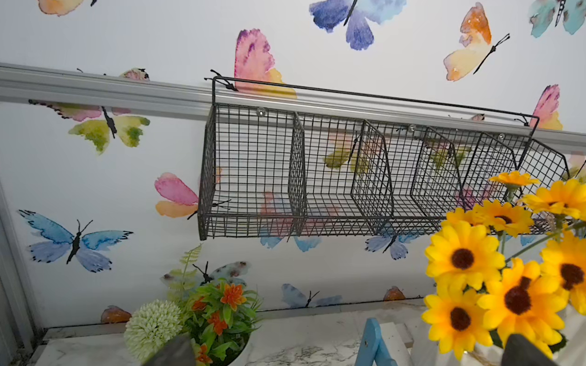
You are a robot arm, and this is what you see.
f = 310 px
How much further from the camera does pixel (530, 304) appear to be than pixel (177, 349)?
4.7 centimetres
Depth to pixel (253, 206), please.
54.7 centimetres
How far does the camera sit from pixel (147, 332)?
41.3 centimetres
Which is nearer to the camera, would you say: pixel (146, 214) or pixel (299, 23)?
pixel (299, 23)
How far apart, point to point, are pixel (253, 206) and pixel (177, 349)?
45.8 centimetres
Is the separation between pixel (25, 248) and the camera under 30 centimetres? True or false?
false
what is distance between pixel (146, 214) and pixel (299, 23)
36.7 centimetres
